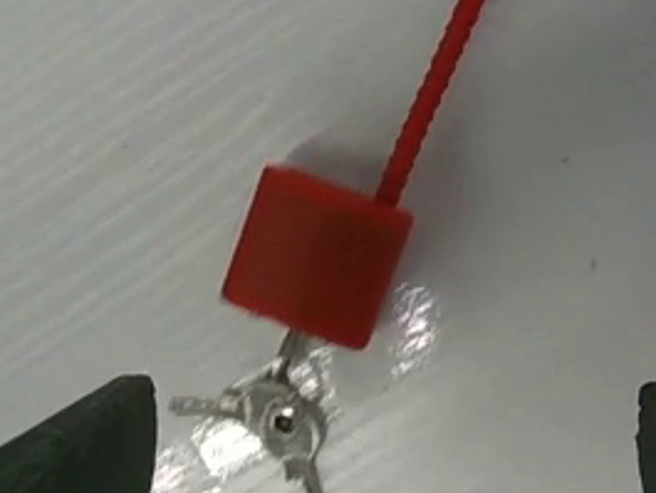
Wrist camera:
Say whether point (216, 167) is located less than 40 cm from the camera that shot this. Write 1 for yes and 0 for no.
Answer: 1
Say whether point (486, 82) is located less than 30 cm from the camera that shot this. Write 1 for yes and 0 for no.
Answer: 1
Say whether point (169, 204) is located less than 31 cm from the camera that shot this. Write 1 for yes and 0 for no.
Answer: 1
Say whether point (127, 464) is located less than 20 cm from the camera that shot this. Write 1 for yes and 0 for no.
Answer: 1
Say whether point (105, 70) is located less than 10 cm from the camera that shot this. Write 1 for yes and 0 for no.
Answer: 0
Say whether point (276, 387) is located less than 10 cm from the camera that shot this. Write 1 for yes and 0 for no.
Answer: 0
